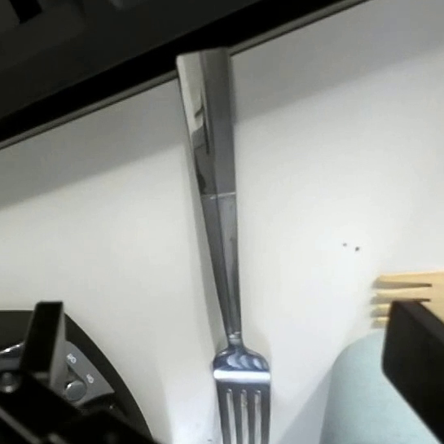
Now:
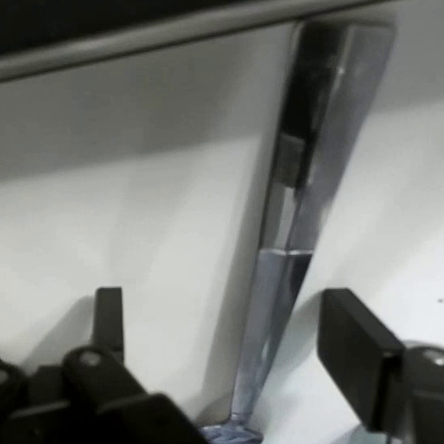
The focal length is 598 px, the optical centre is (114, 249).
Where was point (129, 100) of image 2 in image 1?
[114, 130]
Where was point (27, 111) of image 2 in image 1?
[62, 143]
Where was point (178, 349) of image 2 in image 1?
[180, 301]
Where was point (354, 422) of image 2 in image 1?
[325, 359]
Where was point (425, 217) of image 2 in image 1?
[309, 182]
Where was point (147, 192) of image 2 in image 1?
[135, 185]
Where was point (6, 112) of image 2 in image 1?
[52, 146]
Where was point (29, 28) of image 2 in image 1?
[33, 87]
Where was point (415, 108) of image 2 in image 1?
[274, 111]
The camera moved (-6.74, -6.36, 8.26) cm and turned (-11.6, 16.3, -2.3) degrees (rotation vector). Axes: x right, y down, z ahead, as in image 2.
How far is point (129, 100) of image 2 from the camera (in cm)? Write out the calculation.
In image 1: (114, 130)
Lens distortion: small
With the camera's turn undone = (114, 130) rotated by (11.6, -16.3, 2.3) degrees = (-59, -16)
Parallax in x = -59 - 129 = -188 px
Pixels from centre = -59 - 114 = -173 px
Depth = (focal length × move right - pixels from centre × move ahead) / parallax = (598 × (-6.74) - (-173) × 8.26) / (-188) = (-4030.52 - (-1428.98)) / (-188) = -2601.54 / (-188) = 13.8 cm
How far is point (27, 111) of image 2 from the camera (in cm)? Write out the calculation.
In image 1: (62, 143)
Lens distortion: small
With the camera's turn undone = (62, 143) rotated by (11.6, -16.3, 2.3) degrees = (-121, -8)
Parallax in x = -121 - 27 = -148 px
Pixels from centre = -121 - 114 = -235 px
Depth = (focal length × move right - pixels from centre × move ahead) / parallax = (598 × (-6.74) - (-235) × 8.26) / (-148) = (-4030.52 - (-1941.1)) / (-148) = -2089.42 / (-148) = 14.1 cm
